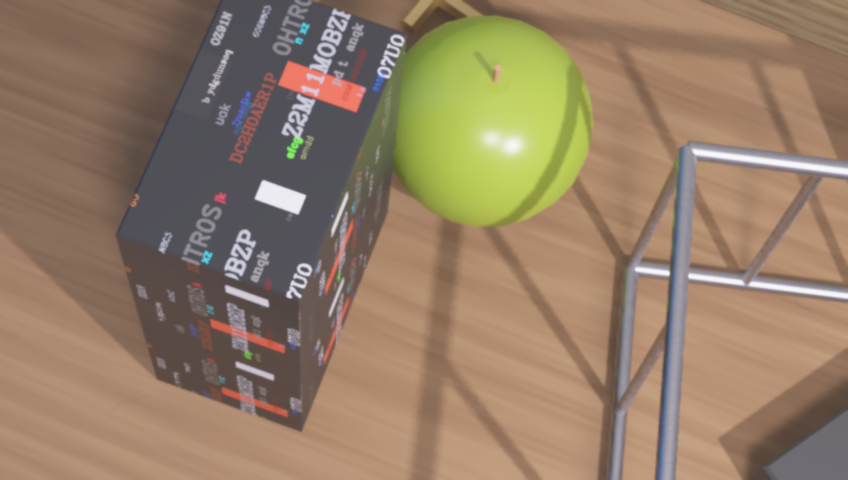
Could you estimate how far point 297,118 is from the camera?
1.893 ft

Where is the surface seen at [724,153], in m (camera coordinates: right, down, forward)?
(0.101, -0.029, 0.619)

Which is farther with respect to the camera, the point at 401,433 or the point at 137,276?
the point at 401,433

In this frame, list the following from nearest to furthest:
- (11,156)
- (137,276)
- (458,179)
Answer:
(137,276)
(458,179)
(11,156)

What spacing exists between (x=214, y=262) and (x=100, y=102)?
0.696 ft

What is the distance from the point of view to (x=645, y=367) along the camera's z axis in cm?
64.9

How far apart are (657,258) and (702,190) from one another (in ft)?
0.117

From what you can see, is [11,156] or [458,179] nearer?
[458,179]

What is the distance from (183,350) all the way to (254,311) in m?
0.082

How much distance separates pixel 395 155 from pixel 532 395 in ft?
0.354

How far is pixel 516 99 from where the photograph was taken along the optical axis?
0.679 meters

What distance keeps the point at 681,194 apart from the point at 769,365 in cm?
14.1

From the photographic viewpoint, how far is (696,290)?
2.416 feet

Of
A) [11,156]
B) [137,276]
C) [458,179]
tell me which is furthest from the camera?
[11,156]

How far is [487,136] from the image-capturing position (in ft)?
2.221

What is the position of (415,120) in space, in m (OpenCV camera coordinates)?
(-0.003, -0.044, 0.686)

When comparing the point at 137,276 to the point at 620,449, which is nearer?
the point at 137,276

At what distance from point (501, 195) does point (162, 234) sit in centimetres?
16.7

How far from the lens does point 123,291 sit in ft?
2.371

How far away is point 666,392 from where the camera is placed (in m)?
0.589

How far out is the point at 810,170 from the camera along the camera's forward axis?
0.620m

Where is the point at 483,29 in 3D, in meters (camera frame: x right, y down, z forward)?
(0.022, -0.079, 0.694)

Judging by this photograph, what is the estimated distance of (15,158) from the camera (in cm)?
73.9
